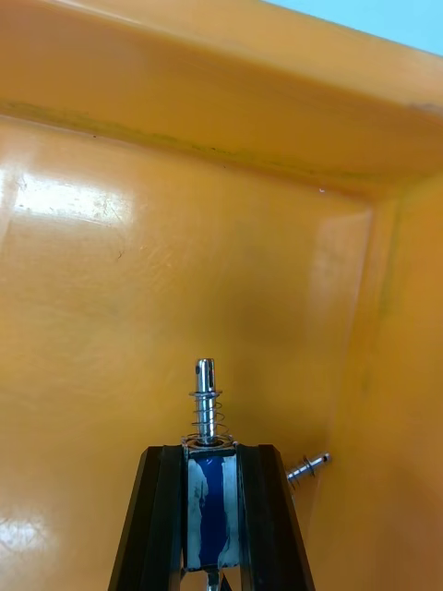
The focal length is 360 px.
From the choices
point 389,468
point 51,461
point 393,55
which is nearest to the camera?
point 393,55

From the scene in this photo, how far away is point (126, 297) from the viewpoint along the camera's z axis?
0.486 feet

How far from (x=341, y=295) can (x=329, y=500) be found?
9.0 centimetres

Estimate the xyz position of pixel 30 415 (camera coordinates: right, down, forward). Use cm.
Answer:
(-7.3, 5.2, 14.4)

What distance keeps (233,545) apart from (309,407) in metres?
0.08

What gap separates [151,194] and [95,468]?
0.378ft

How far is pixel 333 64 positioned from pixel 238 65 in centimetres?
2.3

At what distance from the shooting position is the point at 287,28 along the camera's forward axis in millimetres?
86

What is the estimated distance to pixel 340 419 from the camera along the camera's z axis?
15.9 cm

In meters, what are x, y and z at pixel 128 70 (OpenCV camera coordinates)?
(-0.023, -0.059, 0.098)

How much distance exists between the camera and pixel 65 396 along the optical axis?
14.6 cm

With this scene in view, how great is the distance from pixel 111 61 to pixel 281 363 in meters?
0.13

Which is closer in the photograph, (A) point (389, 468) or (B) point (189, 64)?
(B) point (189, 64)

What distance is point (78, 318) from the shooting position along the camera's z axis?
0.478 feet

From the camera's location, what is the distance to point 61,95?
0.12 m

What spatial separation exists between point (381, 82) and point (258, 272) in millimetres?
83

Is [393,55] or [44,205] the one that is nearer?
[393,55]

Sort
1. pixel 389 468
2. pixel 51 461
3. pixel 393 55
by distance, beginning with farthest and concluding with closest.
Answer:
pixel 51 461 > pixel 389 468 > pixel 393 55

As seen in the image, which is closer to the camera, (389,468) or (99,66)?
(99,66)

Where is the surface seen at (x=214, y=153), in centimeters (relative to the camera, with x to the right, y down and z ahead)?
(0.1, -5.3, 14.4)

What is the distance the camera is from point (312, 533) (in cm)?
16.3

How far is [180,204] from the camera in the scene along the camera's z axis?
150mm

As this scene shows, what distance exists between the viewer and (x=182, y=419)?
153mm
